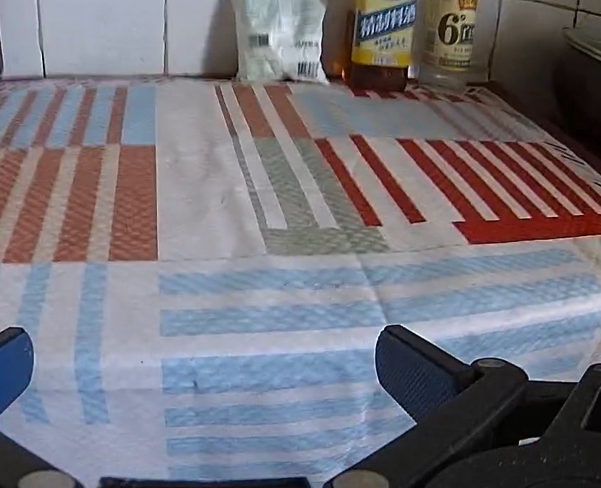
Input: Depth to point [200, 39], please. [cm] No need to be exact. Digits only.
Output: 60
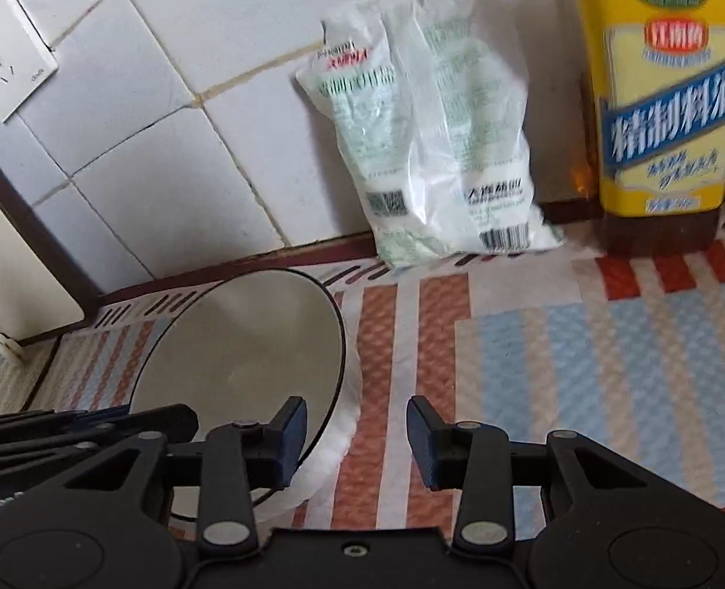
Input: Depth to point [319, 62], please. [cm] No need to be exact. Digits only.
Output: 21
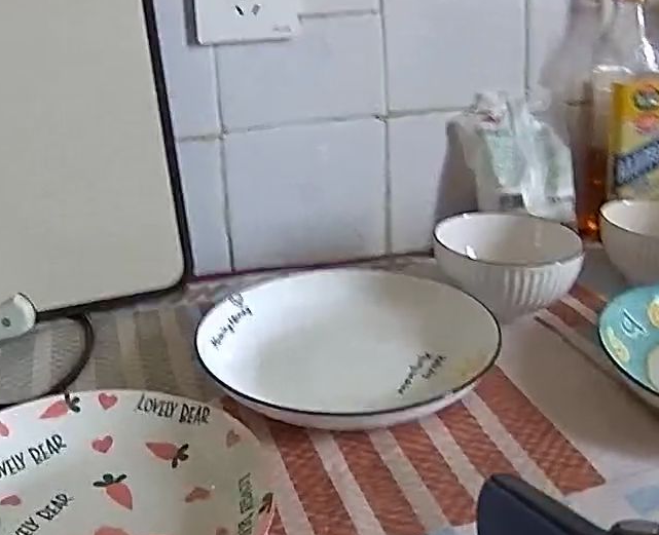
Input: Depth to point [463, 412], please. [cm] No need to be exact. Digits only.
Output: 47
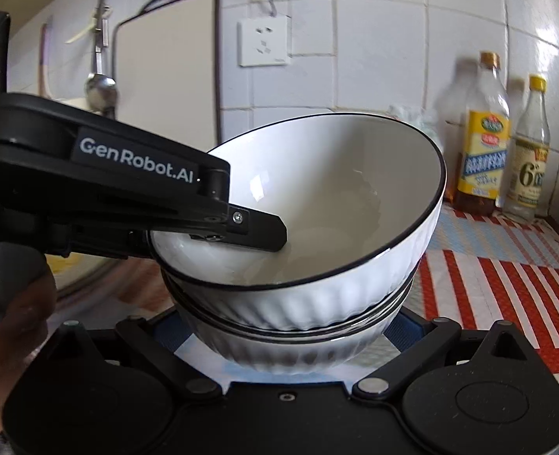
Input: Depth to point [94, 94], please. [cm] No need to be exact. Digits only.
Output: 49
